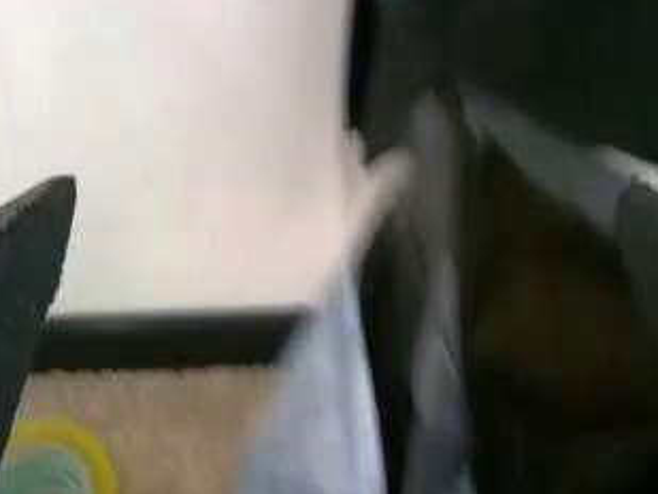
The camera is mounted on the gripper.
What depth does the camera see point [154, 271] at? about 60.0cm
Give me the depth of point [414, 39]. about 48.3cm
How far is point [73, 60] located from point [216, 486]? about 28.6cm
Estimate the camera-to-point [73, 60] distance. about 49.2cm
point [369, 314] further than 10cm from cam yes
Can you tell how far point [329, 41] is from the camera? about 52.8cm
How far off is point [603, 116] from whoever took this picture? about 56.4cm
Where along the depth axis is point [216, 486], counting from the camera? about 58.8cm
